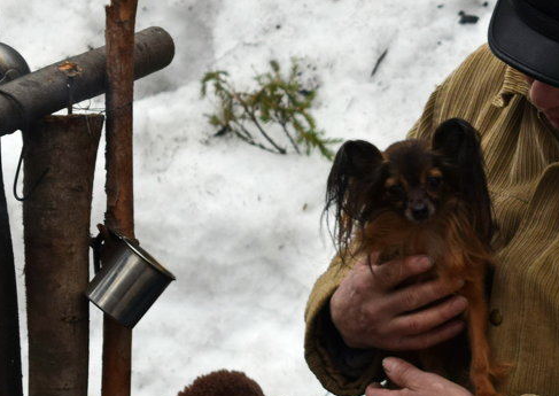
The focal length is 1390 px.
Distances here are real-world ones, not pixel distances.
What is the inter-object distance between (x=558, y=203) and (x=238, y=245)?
2.95 m

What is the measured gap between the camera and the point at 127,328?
2.76 m

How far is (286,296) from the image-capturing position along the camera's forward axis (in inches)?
215

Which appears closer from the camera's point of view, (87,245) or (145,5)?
(87,245)

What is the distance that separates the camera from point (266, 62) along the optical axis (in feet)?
20.4

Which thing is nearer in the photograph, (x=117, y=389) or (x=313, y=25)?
(x=117, y=389)

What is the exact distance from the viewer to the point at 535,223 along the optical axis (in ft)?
9.25

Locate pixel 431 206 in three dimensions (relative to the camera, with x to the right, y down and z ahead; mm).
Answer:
(303, 16, 2763)

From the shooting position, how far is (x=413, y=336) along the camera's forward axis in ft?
9.61

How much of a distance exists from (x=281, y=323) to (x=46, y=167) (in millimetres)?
2716

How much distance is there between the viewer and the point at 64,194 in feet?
9.05

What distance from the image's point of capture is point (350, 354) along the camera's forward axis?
3.15 meters

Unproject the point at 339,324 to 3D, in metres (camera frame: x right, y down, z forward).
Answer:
(0.13, 0.28, 3.05)

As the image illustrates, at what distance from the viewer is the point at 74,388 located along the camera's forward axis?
9.28 ft

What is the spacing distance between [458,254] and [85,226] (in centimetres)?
75

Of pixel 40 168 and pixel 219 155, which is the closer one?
pixel 40 168

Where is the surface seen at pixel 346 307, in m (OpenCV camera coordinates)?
(0.14, 0.24, 3.01)

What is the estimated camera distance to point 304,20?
20.8 feet

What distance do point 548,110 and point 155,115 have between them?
141 inches

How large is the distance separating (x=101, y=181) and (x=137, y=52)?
10.1ft

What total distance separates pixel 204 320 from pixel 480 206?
110 inches
